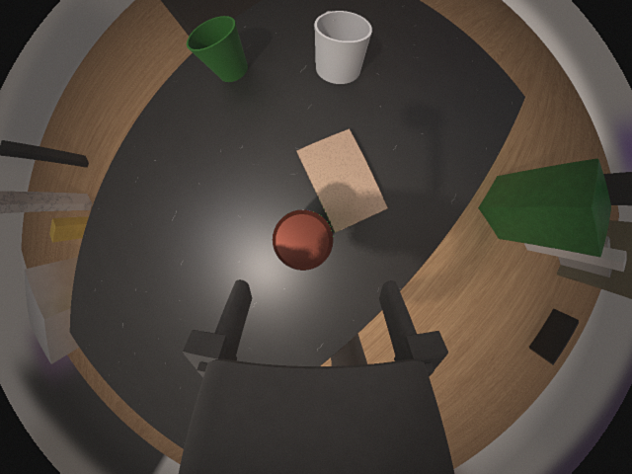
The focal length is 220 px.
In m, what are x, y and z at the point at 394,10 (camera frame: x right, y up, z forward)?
(0.174, 0.502, 0.266)

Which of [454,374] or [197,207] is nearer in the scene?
[197,207]

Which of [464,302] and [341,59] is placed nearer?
[341,59]

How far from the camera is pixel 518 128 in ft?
3.633

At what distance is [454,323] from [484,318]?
0.319m

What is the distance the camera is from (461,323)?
1.267m

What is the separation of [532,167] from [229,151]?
7.340 ft

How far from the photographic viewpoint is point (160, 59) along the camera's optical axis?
109.7 cm

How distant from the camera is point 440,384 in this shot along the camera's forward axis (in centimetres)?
132.5

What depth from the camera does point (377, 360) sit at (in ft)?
4.260

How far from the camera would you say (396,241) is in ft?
1.033

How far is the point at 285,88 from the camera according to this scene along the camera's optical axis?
29.4 centimetres

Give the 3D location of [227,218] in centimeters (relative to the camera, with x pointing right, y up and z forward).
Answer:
(-13.7, 2.8, 31.6)

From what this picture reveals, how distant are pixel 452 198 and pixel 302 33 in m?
0.410

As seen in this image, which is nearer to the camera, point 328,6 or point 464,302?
point 328,6

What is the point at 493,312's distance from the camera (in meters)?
1.258

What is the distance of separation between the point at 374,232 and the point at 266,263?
0.170m
